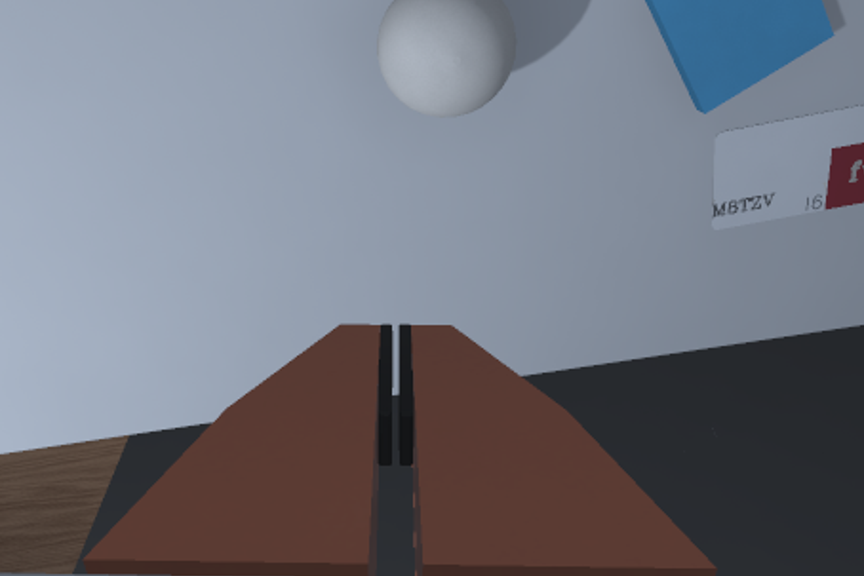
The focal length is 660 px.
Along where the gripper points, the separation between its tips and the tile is 9 in.
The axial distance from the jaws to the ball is 7 in.
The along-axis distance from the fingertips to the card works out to 9 in.
